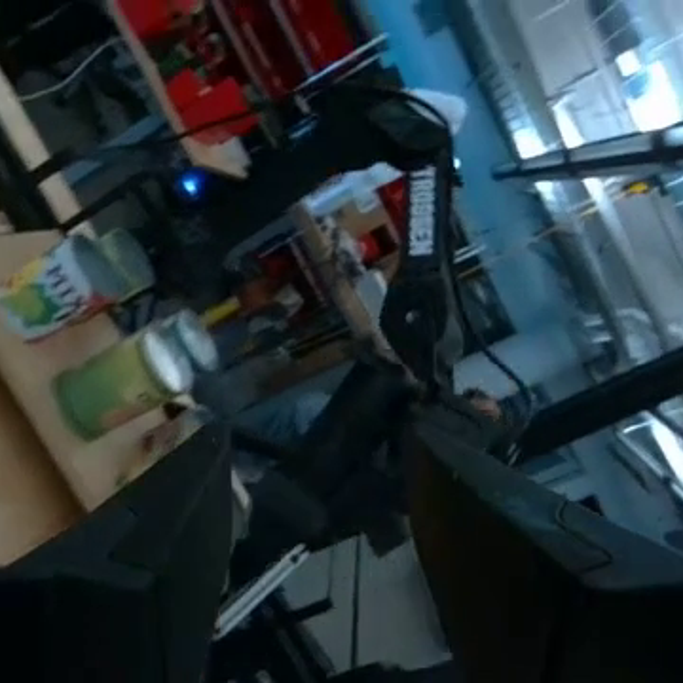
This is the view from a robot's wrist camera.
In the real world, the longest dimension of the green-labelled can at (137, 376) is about 117 millimetres.
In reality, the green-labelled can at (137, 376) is 62 millimetres wide.
